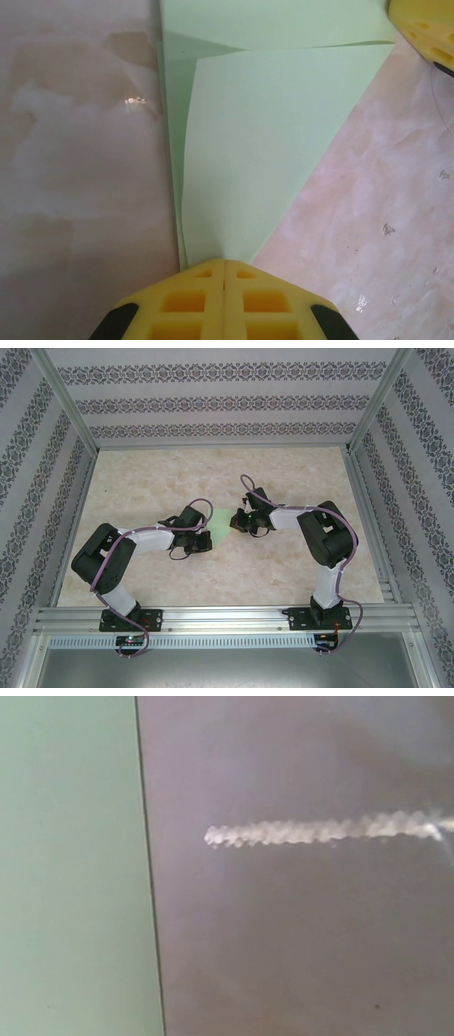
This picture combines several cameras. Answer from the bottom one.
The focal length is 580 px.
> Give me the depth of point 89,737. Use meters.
0.087 meters
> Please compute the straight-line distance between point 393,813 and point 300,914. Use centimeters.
1.6 centimeters
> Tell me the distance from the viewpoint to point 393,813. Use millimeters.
65 millimeters
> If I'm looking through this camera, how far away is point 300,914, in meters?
0.072 meters
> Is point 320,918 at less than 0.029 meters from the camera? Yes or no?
no
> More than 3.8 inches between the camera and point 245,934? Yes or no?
no
